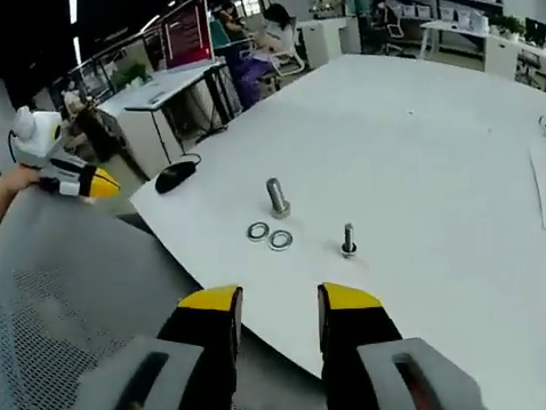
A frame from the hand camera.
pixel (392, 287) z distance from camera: 264 millimetres.
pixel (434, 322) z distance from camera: 213 millimetres.
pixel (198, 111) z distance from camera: 2615 millimetres.
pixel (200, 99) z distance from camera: 2533 millimetres.
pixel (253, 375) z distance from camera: 240 millimetres.
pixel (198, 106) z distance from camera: 2588 millimetres.
